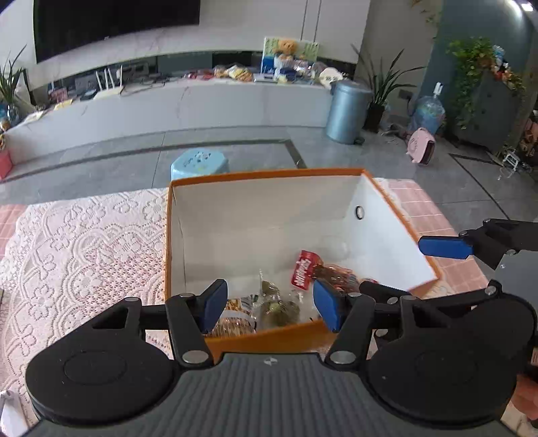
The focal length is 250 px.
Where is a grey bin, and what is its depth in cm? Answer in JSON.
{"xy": [352, 99], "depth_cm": 136.0}
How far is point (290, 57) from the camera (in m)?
1.403
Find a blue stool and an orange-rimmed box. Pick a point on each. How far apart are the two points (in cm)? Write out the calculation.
Blue stool: pixel (197, 161), depth ~ 99.5 cm
Orange-rimmed box: pixel (234, 225), depth ~ 39.5 cm
Offset in the image plane ~ 36.1 cm
Depth offset = 99.5 - 39.5 = 60.0 cm
Total distance = sqrt(offset in the image plane**2 + depth offset**2) = sqrt(36.1**2 + 60.0**2) = 70.0 cm
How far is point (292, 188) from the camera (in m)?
0.370
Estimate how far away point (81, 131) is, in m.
1.242
